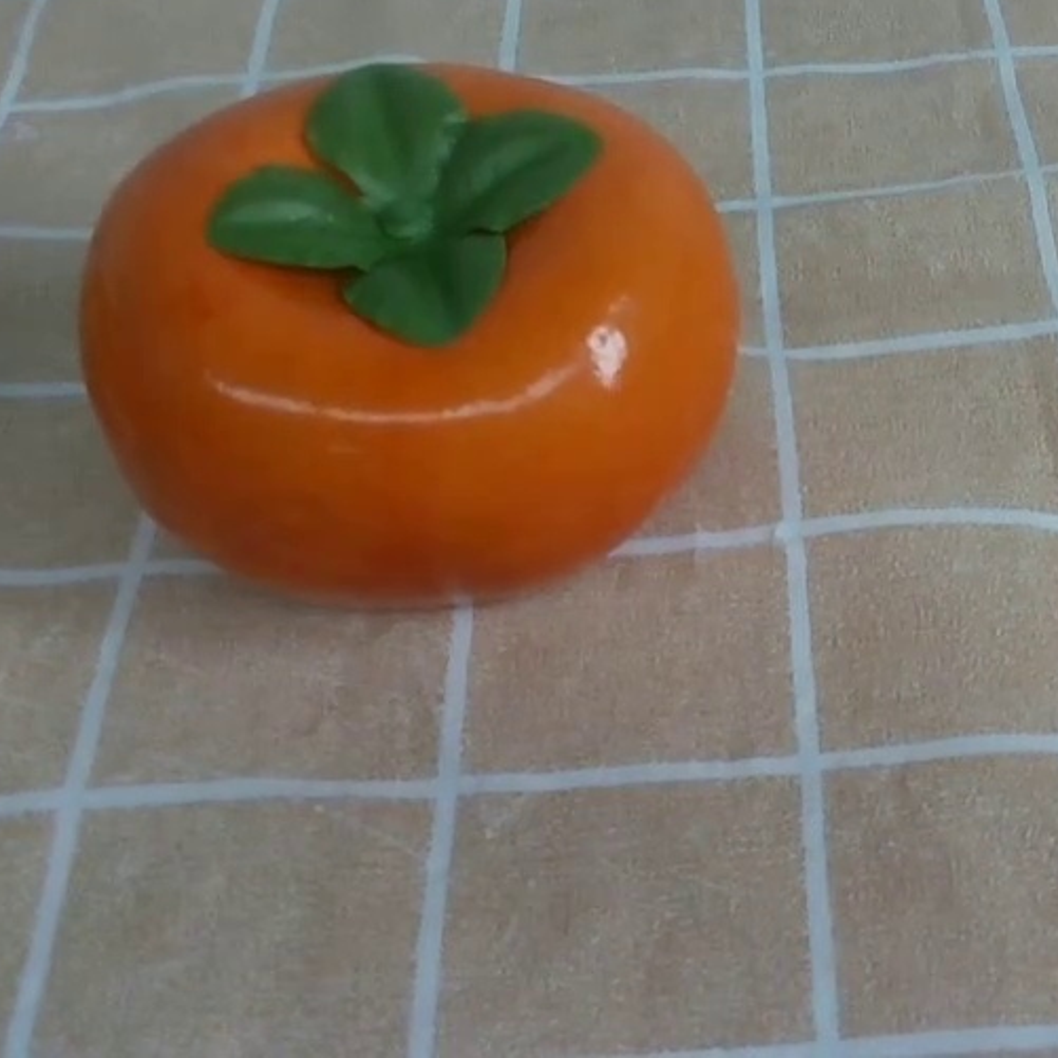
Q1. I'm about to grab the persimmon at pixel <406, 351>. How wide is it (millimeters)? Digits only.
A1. 87

